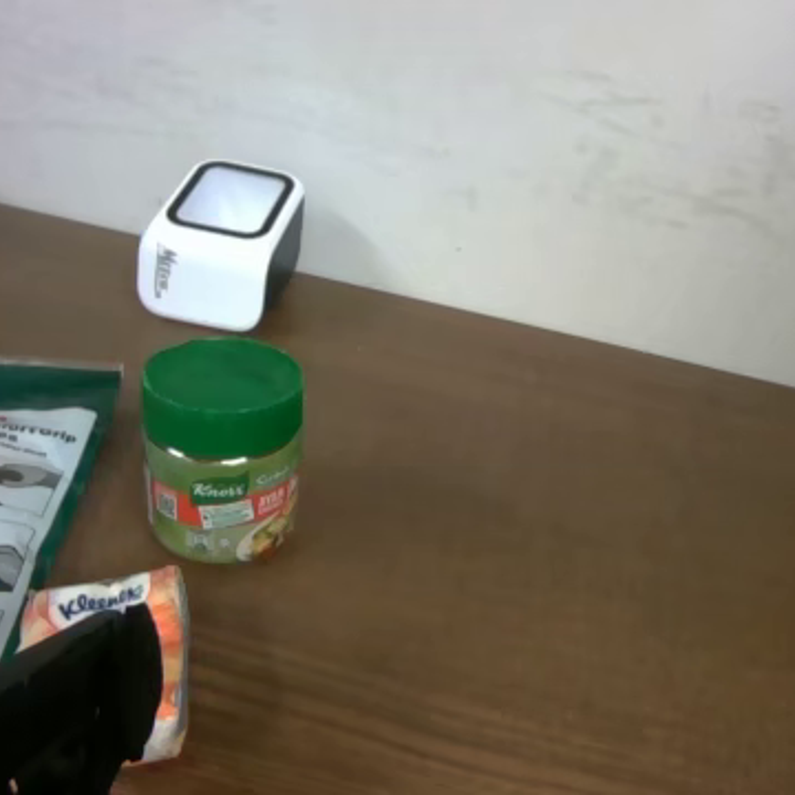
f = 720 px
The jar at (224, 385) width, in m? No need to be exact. It's about 0.06 meters across.
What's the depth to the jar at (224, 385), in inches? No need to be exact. The depth is 12 inches.
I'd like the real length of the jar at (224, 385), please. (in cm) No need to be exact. I'd put the jar at (224, 385) at 10 centimeters.
